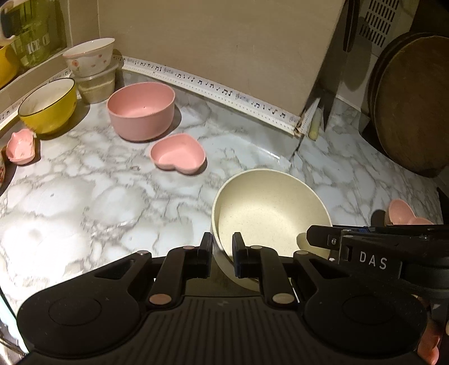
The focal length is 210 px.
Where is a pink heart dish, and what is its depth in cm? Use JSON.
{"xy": [178, 152], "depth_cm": 30.1}
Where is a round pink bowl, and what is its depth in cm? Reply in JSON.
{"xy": [142, 109], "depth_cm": 34.4}
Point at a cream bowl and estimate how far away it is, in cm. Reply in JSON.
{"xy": [267, 213], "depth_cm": 20.5}
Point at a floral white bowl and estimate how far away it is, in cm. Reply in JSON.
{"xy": [90, 56], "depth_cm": 26.6}
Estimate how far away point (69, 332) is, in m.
0.035
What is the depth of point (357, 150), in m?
0.389
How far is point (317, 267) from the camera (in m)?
0.082
